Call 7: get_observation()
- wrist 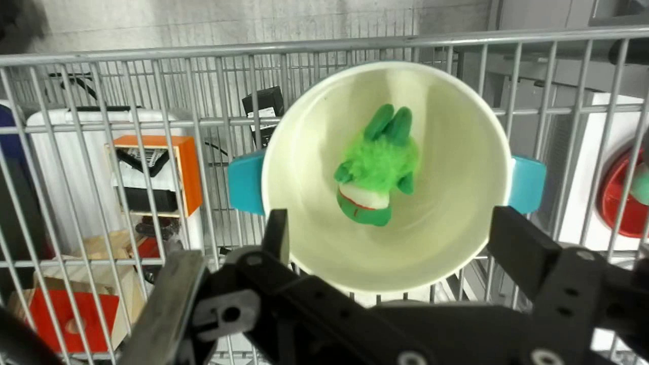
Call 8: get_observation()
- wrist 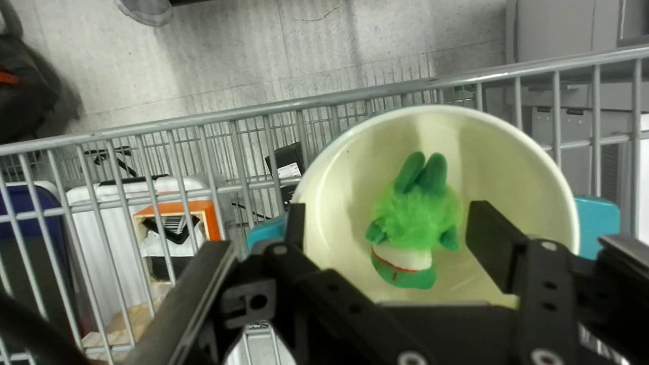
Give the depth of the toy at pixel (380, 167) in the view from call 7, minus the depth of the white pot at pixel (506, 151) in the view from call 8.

1.5 in

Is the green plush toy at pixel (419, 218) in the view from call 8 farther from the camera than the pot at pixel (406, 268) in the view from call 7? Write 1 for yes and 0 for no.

0

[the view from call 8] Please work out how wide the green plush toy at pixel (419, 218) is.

~1.8 in

